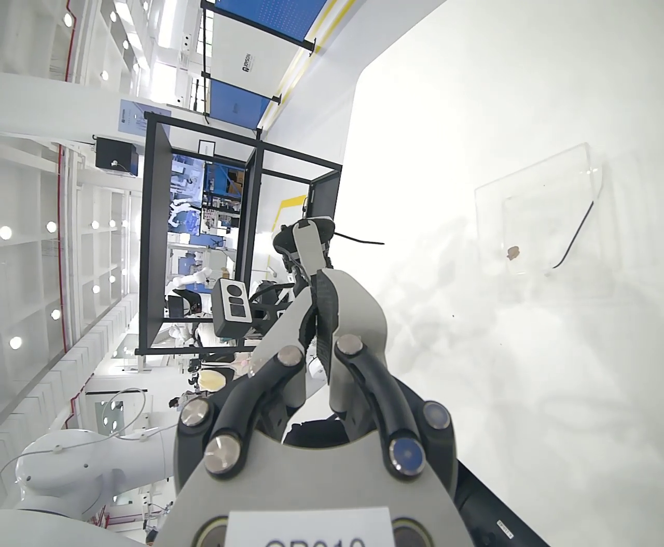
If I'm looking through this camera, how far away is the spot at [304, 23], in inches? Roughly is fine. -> 91 in
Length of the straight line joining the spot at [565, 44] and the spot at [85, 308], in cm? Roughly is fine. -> 571 cm
